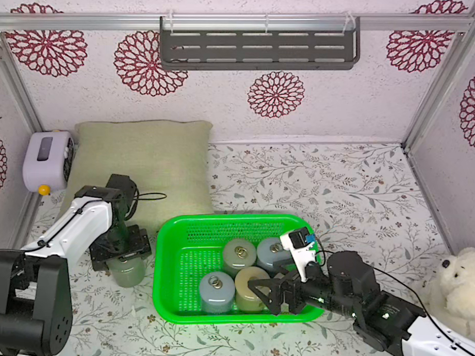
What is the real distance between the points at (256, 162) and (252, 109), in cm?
16.4
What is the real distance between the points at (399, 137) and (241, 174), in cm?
56.4
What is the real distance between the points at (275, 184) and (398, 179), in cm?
37.4
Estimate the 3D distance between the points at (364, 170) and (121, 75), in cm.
77.8
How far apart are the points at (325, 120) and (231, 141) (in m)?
0.31
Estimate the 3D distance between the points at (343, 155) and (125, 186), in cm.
75.2
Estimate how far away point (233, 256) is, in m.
0.88
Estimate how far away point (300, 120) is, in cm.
123.1
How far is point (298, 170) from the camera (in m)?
1.18
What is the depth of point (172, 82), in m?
1.11
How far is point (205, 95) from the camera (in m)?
1.14
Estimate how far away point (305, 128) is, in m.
1.25
